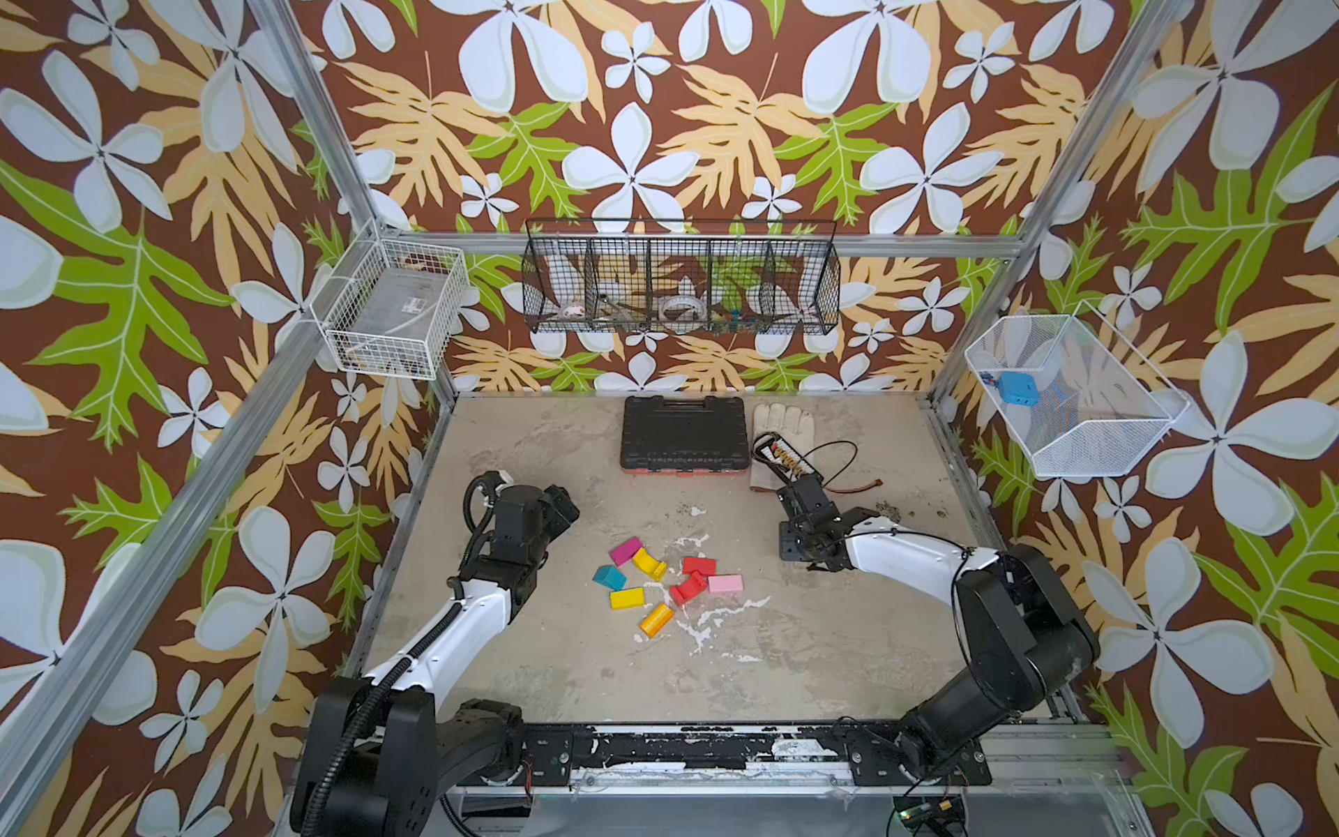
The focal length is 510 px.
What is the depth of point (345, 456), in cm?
87.6
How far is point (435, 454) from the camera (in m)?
1.157
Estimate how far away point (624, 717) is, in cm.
80.4
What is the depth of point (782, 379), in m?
1.237
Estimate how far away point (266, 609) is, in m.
0.694
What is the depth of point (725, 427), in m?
1.114
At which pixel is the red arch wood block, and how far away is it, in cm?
(679, 595), 89.4 cm
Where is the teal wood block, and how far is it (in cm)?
(607, 575), 91.3 cm
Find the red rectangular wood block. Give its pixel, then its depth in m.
(690, 564), 0.954 m
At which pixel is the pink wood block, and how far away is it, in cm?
(717, 584), 92.1 cm
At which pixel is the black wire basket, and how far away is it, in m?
(614, 276), 1.011 m
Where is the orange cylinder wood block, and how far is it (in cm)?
(655, 623), 87.7 cm
